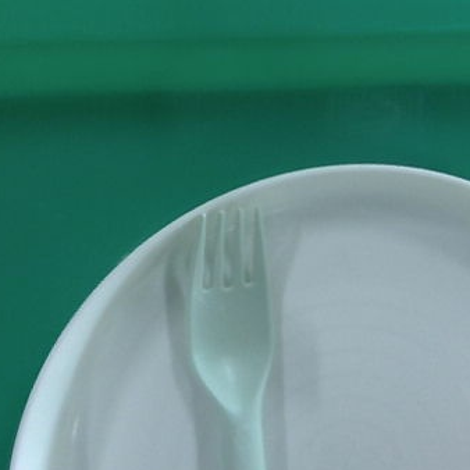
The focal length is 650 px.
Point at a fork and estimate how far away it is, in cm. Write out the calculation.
Location: (227, 305)
Opposite edges: (192, 363), (271, 358)
Size in pixels = √((271 − 192)² + (363 − 358)²) = 79 px
Actual size ≈ 2.2 cm
Depth = focal length × actual size / size in pixels = 650 × 2.2 / 79 = 18.1 cm
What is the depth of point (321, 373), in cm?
18.6
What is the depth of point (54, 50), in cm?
16.0
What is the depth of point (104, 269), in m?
0.185
